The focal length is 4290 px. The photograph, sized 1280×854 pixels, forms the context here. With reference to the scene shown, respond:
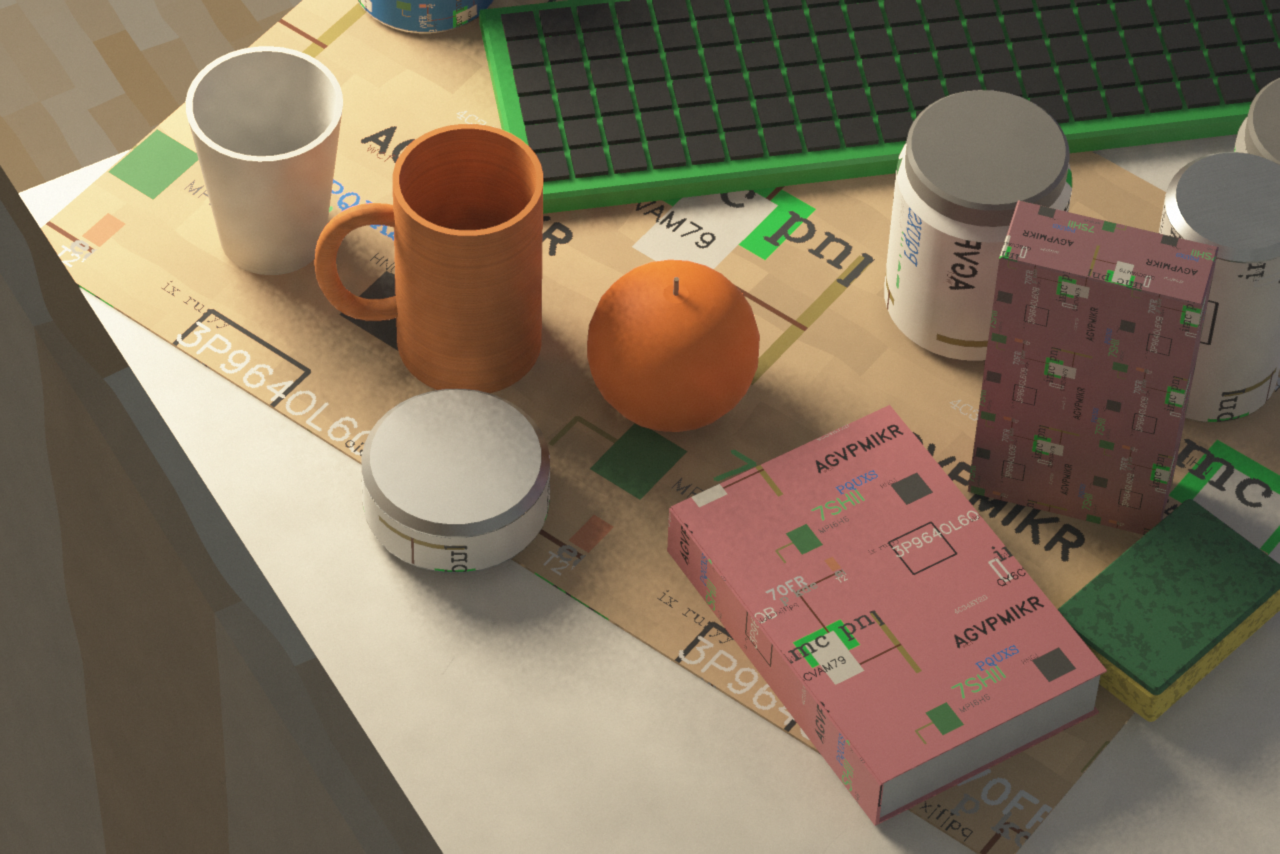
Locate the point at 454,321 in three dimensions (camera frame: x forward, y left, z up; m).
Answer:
(1.951, 0.084, 0.048)

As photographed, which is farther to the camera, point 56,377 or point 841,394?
point 841,394

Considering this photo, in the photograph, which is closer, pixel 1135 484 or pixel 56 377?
pixel 56 377

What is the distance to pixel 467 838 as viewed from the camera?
6.039ft

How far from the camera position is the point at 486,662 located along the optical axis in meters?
1.90

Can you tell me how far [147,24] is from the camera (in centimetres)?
343.7

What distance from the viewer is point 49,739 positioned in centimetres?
164.4

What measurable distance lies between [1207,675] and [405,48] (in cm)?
52.6

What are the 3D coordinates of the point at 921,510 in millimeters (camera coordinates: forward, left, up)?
(1915, -126, -37)

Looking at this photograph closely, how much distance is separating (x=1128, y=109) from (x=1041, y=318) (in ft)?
0.88

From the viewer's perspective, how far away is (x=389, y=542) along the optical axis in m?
1.92

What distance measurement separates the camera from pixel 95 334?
1391mm

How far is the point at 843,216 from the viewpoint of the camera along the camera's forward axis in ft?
6.78

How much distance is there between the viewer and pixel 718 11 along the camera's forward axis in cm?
212.8

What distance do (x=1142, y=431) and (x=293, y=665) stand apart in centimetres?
67.4

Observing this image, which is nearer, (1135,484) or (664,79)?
(1135,484)

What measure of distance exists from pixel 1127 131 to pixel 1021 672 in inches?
13.67

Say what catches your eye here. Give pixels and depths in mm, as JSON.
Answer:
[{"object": "keyboard", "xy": [847, 82], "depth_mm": 2100}, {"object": "box", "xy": [1089, 367], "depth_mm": 1873}]
